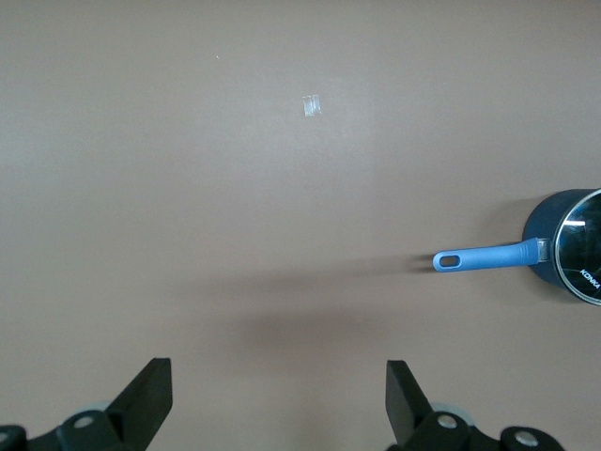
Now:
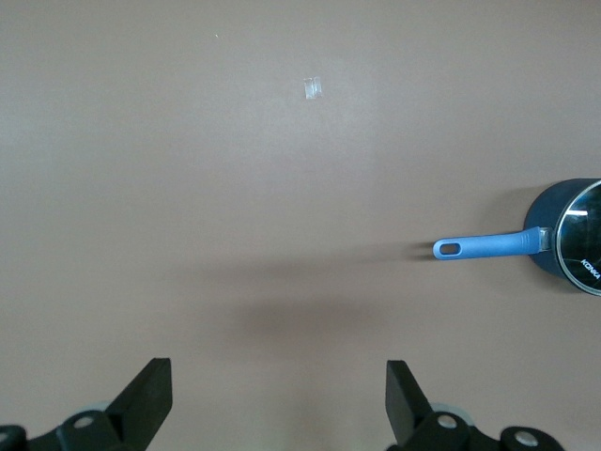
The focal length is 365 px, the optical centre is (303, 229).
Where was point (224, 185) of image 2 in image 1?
[226, 201]
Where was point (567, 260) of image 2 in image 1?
[566, 270]
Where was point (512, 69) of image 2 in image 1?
[505, 84]
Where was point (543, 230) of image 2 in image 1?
[541, 241]
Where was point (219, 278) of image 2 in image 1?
[221, 293]
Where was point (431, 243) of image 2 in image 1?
[431, 256]
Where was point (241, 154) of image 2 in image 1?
[242, 171]
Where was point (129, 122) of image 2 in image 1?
[132, 141]
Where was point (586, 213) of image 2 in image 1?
[583, 224]
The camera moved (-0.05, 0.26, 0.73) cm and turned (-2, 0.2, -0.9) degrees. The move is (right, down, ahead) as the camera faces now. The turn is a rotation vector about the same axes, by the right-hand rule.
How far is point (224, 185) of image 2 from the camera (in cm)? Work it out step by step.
Same point in image 1: (226, 201)
Lens distortion: small
Corrected for the turn = (226, 201) rotated by (2, -0.2, 0.9) degrees = (225, 187)
Parallax in y = 187 − 185 = 2 px, too small to triangulate
Depth ≈ 56.6 cm
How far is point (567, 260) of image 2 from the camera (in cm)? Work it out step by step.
Same point in image 1: (566, 270)
Lens distortion: small
Corrected for the turn = (566, 270) rotated by (2, -0.2, 0.9) degrees = (563, 261)
Parallax in x = 563 − 567 = -4 px, too small to triangulate
Depth ≈ 49.6 cm
